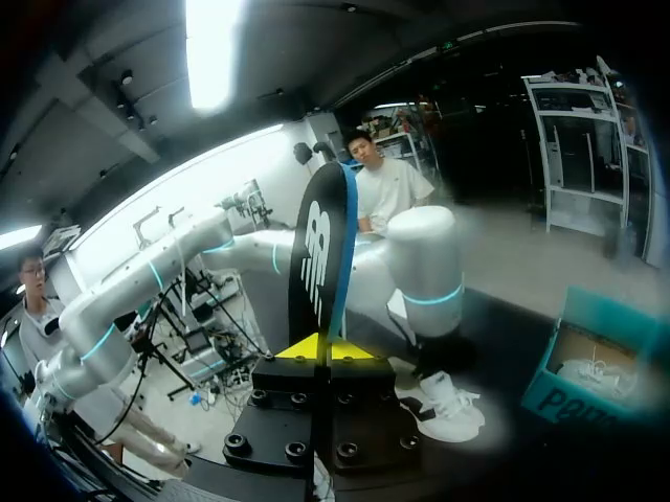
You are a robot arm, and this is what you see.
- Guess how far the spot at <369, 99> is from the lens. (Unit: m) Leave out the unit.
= 4.04
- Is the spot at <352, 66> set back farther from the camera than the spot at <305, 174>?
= no
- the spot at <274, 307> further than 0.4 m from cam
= yes
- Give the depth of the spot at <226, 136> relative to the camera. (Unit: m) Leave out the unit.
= 3.94
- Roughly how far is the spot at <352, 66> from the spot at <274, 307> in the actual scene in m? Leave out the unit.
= 4.23
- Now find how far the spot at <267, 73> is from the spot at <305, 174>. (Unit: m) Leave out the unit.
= 2.47
